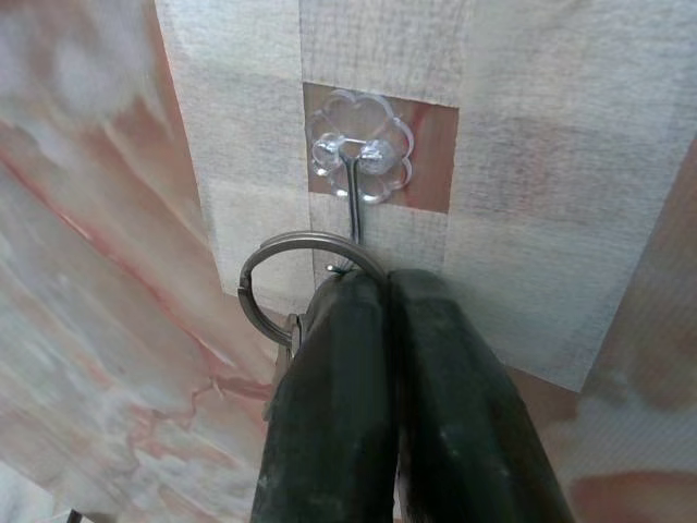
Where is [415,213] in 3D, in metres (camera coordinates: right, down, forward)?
(0.016, -0.010, 0.101)

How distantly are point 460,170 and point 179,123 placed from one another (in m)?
0.074

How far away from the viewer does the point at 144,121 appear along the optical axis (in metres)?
0.120

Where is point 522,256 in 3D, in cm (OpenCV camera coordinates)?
(3.9, 0.0, 9.6)

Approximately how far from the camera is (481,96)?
81mm

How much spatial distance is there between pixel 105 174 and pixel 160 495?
295mm

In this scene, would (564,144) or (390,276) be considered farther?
(390,276)

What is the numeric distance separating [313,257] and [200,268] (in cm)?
5.1

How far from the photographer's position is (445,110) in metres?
0.086

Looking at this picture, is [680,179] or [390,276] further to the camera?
[390,276]

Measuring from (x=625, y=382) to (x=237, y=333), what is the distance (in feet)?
0.406

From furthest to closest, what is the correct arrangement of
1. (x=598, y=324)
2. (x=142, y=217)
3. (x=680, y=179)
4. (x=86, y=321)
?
(x=86, y=321), (x=142, y=217), (x=598, y=324), (x=680, y=179)

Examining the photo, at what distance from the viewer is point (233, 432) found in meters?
0.217

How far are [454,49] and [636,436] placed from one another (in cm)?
10.8

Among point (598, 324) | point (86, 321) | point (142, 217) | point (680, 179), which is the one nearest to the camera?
point (680, 179)

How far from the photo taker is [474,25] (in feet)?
0.247

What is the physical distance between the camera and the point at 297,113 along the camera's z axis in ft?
0.322

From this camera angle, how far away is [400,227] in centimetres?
10.4

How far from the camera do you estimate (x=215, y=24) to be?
9.4 centimetres

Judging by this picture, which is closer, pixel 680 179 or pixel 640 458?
pixel 680 179

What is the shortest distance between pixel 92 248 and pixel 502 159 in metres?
0.158

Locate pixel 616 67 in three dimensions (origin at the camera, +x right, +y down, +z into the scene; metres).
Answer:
(0.044, -0.031, 0.070)

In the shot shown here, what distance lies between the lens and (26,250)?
0.196 meters
